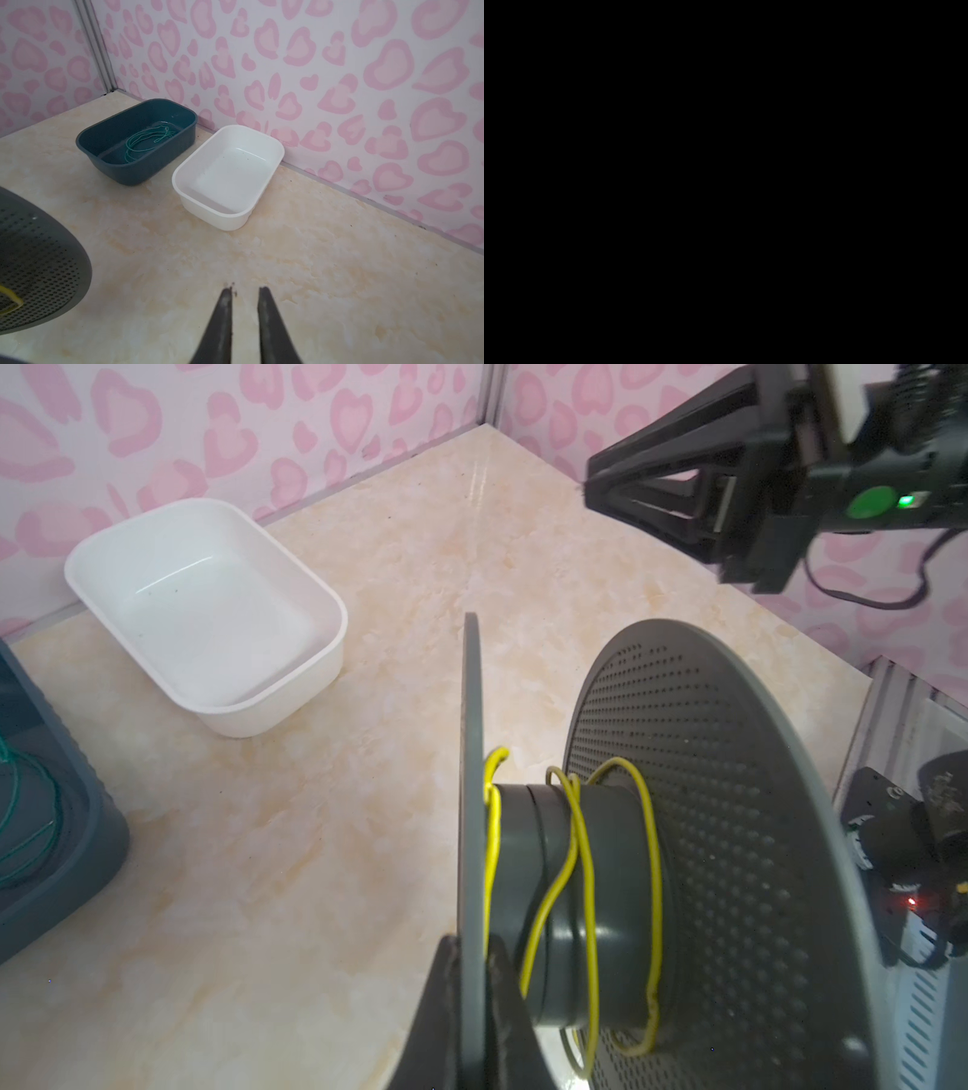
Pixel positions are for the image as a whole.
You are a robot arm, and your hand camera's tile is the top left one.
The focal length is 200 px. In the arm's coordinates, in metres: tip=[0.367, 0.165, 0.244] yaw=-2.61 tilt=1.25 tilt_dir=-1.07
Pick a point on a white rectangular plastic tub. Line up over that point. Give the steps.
White rectangular plastic tub: at (269, 176)
Where the gripper would land: (227, 362)
Gap right in the picture ~ 0.069 m
Gap up in the picture ~ 0.258 m
Picture right, in the arm's axes = (cos(yaw), sin(yaw)) = (cos(-2.61), sin(-2.61)) = (-0.862, -0.507)
Picture up, in the arm's axes = (-sin(yaw), cos(yaw)) = (0.507, -0.862)
Move = gap right * picture right + gap up * picture up = 0.069 * (-0.862, -0.507) + 0.258 * (0.507, -0.862) = (0.071, -0.257) m
New position = tip + move = (0.367, 0.165) + (0.071, -0.257) = (0.438, -0.092) m
Distance to move = sqrt(0.071**2 + (-0.257)**2) = 0.267 m
Already lined up (within 0.02 m)? 0.267 >= 0.02, so no
